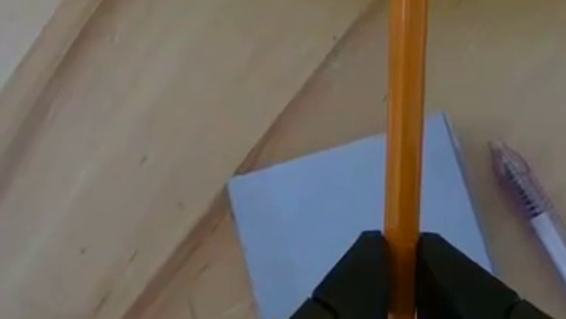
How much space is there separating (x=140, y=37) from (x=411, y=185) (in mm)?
130

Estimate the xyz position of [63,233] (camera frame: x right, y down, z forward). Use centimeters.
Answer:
(-7.9, 2.7, 19.9)

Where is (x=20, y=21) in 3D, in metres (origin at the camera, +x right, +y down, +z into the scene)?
(-0.096, -0.051, 0.206)

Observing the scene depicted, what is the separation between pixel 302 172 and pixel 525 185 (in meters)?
0.068

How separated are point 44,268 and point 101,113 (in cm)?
6.1

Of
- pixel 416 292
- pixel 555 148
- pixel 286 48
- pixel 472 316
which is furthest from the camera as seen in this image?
pixel 286 48

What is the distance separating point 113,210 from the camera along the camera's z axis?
19.3 cm

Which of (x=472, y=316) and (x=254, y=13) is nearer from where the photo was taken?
(x=472, y=316)

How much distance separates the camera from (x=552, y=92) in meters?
0.147

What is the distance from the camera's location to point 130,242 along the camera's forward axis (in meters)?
0.190

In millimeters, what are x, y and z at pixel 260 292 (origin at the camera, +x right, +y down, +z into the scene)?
(-7, 43, 171)

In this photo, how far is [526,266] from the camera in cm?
14.7

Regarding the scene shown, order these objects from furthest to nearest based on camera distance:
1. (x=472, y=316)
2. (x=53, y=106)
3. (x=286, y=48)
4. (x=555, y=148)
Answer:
(x=53, y=106) → (x=286, y=48) → (x=555, y=148) → (x=472, y=316)

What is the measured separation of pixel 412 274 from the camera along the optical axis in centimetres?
9.1

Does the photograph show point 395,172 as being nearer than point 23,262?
Yes

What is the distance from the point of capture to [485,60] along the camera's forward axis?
15.3 cm

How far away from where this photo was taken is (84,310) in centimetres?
19.6

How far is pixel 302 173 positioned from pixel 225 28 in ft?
0.186

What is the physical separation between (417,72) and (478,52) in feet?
0.247

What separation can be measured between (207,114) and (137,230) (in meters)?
0.048

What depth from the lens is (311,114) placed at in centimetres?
17.0

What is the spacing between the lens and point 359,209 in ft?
0.527

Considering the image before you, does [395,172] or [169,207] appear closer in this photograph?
[395,172]
